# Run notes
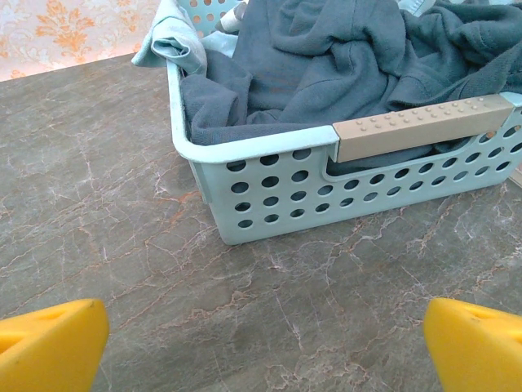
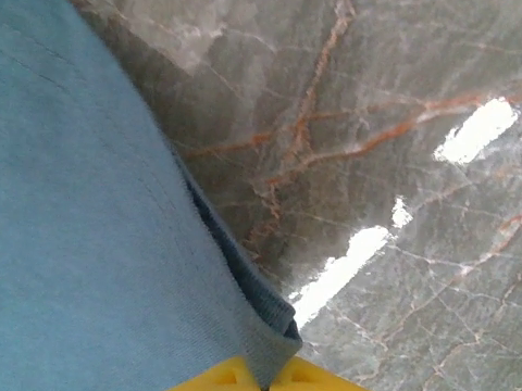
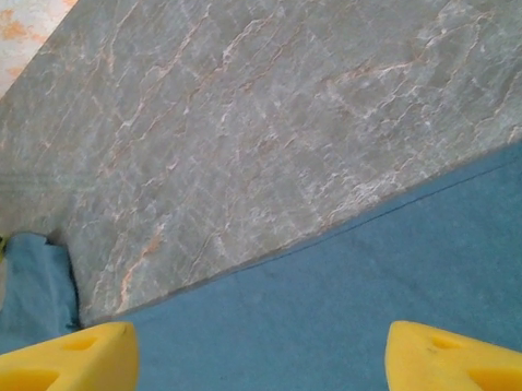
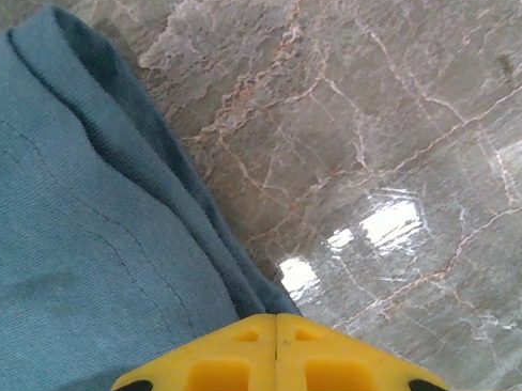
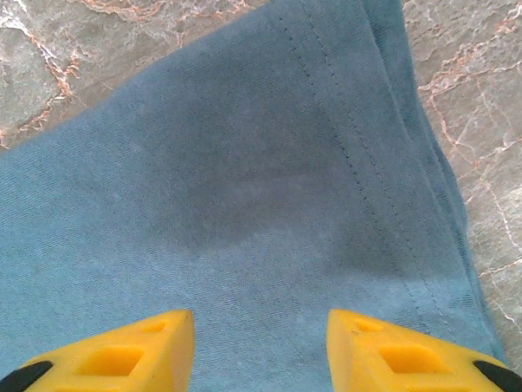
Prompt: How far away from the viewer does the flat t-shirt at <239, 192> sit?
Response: About 4.4 inches.

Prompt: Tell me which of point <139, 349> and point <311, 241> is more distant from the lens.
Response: Point <311, 241>.

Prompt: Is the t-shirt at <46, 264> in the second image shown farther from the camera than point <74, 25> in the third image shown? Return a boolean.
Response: False

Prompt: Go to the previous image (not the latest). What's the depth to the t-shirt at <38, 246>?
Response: About 3.9 inches.

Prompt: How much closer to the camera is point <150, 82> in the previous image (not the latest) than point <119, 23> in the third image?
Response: 10.2 inches.

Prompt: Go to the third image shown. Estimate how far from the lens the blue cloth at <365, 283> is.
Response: About 9.0 inches.

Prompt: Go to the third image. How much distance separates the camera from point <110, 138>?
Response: About 14.7 inches.

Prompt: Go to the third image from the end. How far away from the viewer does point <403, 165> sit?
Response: About 8.4 inches.

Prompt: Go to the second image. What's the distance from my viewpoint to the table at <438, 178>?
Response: About 4.0 inches.

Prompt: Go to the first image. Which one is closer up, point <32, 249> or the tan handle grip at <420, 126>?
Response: The tan handle grip at <420, 126>.

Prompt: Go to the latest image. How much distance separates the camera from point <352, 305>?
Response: About 4.7 inches.

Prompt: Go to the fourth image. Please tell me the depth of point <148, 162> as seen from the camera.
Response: About 3.8 inches.

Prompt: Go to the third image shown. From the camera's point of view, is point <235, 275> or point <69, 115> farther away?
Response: Point <69, 115>.

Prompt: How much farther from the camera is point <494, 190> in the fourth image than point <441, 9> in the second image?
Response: 0.8 inches.

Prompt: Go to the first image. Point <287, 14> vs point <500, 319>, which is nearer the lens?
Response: Point <500, 319>.

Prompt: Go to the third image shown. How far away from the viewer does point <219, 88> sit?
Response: About 11.4 inches.

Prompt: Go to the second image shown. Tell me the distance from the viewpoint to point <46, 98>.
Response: About 4.1 inches.

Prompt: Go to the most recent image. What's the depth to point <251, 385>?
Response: About 5.1 inches.

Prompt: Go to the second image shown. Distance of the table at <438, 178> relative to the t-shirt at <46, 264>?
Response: About 4.2 inches.

